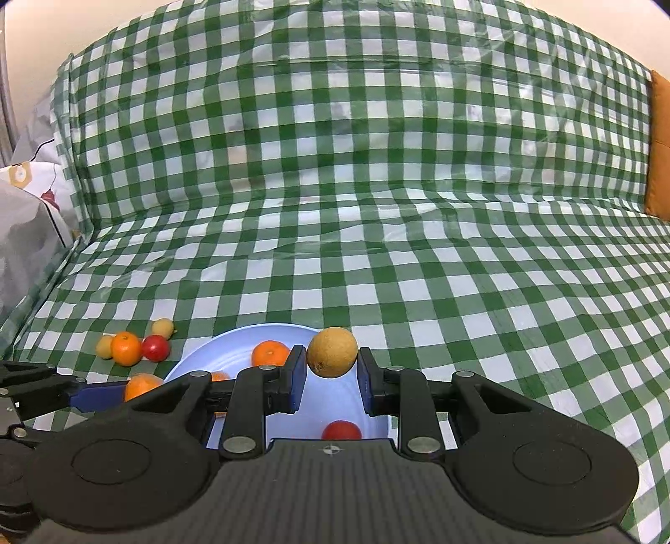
From where this photo was taken, how far away is the point at (150, 68)?
[1] 39.5 cm [2] 85.4 cm
[1] 39.5 cm
Find the distance between the point at (187, 334) and the round yellow-brown fruit at (333, 352).
[1] 12.7 cm [2] 24.6 cm
[2] 24.6 cm
The round yellow-brown fruit at (333, 352) or the point at (555, 276): which one is farther away from the camera?
[1] the round yellow-brown fruit at (333, 352) [2] the point at (555, 276)
[2] the point at (555, 276)
